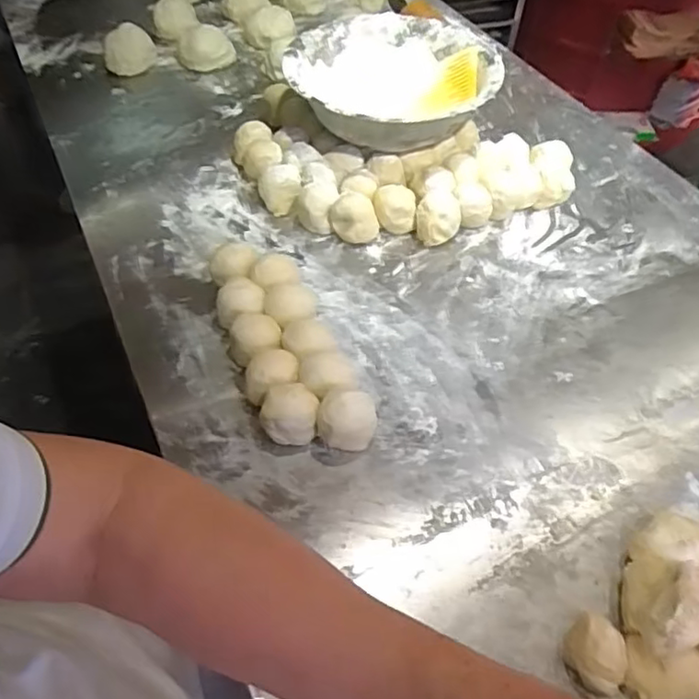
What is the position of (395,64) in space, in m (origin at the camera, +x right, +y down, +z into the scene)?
(0.069, -0.424, 0.937)

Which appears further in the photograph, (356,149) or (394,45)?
(394,45)

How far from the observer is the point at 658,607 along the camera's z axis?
46.5cm

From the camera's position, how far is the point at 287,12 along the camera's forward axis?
114.7cm

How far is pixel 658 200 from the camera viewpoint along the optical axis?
0.865 m

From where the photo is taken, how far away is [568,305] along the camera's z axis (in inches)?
28.58

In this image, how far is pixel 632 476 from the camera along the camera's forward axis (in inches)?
23.33

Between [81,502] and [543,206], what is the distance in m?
0.690

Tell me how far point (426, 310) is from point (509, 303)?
0.317 ft

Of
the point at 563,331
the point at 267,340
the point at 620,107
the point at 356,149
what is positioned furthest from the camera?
the point at 620,107

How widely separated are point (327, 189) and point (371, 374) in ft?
0.859

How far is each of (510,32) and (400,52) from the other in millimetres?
1352

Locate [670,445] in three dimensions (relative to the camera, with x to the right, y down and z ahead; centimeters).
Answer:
(31.4, 9.4, 61.5)

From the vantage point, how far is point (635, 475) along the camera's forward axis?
0.595 metres

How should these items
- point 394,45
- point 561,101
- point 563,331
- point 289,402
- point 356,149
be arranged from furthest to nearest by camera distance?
point 561,101, point 394,45, point 356,149, point 563,331, point 289,402

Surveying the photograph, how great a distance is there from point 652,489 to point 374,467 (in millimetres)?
260

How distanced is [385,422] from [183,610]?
32.9cm

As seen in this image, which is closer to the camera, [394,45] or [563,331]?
[563,331]

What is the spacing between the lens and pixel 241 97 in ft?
3.285

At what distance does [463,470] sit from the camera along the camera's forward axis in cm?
58.7

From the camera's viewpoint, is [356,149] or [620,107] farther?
[620,107]

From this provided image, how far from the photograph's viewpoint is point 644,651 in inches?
19.03

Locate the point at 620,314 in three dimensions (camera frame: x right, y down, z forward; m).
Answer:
(0.314, -0.041, 0.730)
